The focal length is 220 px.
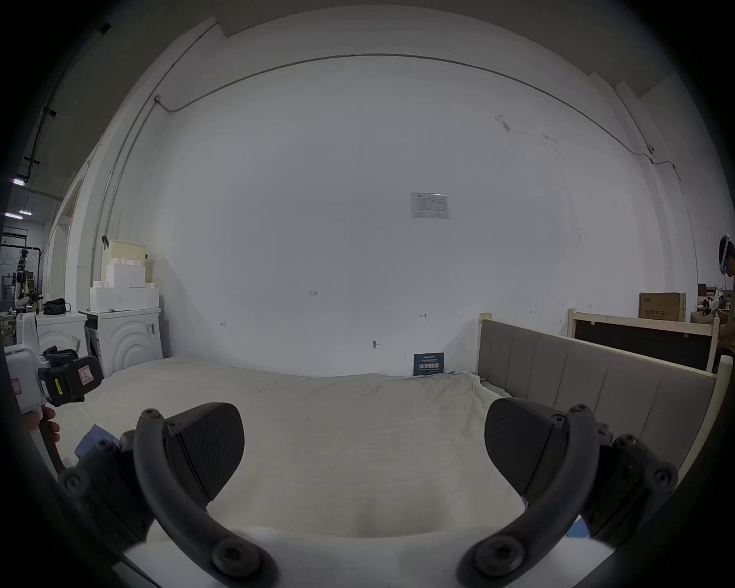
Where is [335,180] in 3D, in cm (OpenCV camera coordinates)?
(-19.4, -68.3, 118.0)

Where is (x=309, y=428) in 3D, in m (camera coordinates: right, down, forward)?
(-0.193, 0.441, 0.616)

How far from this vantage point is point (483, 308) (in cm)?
115.2

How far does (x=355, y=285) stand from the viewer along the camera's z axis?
3.867ft

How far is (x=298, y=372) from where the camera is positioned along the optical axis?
1.184 m

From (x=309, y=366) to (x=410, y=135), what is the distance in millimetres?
1577

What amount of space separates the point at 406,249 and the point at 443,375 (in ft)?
2.348

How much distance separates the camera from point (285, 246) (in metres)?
1.193

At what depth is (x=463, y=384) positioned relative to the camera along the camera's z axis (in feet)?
2.981

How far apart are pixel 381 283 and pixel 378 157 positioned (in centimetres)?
78.8

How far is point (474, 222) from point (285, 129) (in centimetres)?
143.9

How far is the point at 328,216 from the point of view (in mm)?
1183

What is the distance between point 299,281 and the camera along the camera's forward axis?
3.903 ft

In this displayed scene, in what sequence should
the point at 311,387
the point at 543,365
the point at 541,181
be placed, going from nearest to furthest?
the point at 543,365 → the point at 311,387 → the point at 541,181

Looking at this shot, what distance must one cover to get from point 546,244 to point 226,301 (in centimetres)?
214.5

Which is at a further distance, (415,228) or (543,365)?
(415,228)

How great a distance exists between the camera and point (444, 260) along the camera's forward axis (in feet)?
3.808

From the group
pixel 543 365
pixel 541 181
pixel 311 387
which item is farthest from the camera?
pixel 541 181

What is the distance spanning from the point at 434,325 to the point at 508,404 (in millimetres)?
1143

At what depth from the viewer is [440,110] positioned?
1.145 metres

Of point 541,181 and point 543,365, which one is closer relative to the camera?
point 543,365

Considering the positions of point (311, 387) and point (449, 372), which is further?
point (449, 372)

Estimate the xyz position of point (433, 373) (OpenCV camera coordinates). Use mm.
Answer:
(375, 451, 1159)
